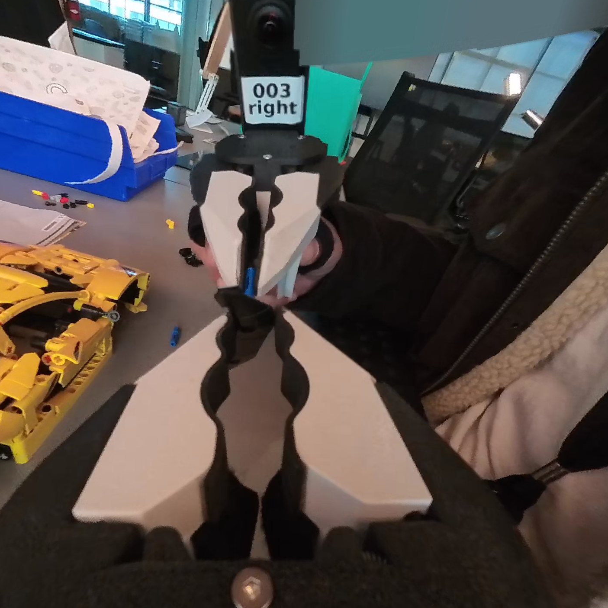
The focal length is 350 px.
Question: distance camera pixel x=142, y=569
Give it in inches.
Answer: 1.7 inches

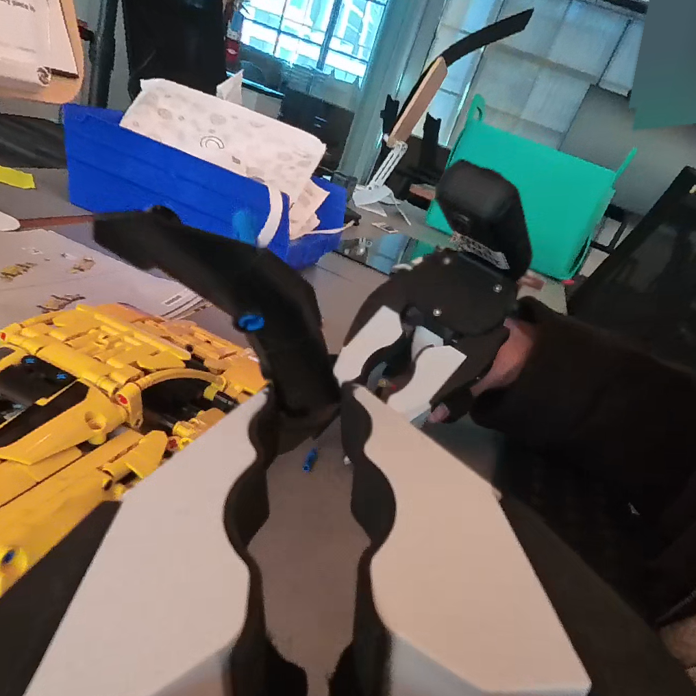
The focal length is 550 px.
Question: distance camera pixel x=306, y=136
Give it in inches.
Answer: 30.4 inches

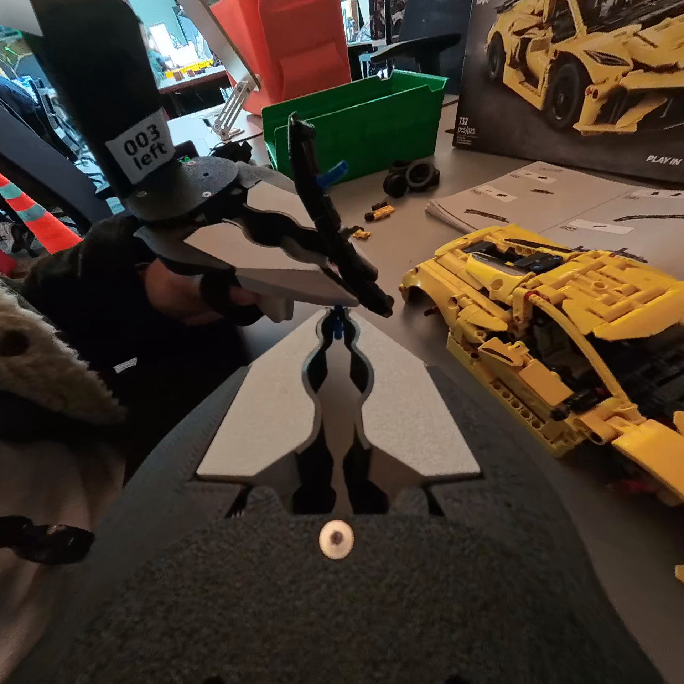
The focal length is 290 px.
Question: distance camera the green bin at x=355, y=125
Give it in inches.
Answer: 17.5 inches

